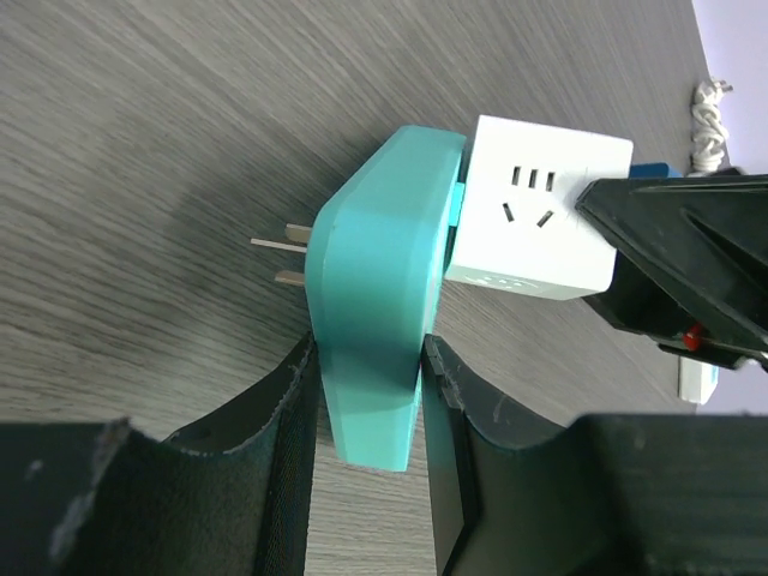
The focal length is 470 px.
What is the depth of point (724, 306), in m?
0.16
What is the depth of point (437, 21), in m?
0.24
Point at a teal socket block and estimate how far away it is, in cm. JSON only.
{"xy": [375, 264], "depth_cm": 11.7}
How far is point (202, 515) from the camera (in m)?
0.05
